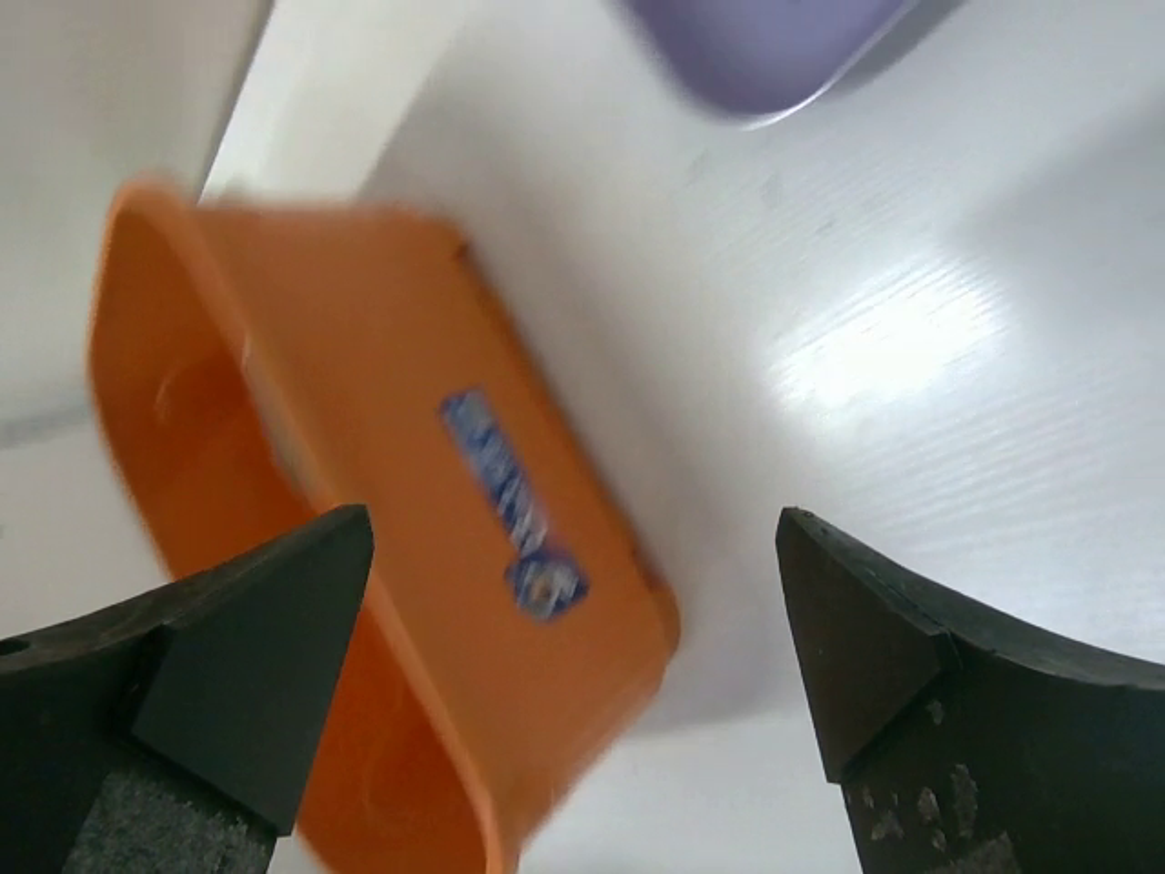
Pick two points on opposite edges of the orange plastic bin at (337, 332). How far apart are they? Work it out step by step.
Physical size ≈ 30.3 cm
Edges: (229, 204), (540, 820)
Size in pixels = √((540 - 229)² + (820 - 204)²) = 690 px
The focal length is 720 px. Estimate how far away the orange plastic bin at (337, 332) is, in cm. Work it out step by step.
Distance from the camera = focal length · physical size / size in pixels = 720 · 30.3 / 690 = 31.6 cm
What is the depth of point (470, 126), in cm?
41.1
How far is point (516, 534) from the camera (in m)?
0.344
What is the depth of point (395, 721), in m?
0.497
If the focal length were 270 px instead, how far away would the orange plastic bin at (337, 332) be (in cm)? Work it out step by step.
Distance from the camera = focal length · physical size / size in pixels = 270 · 30.3 / 690 = 11.9 cm
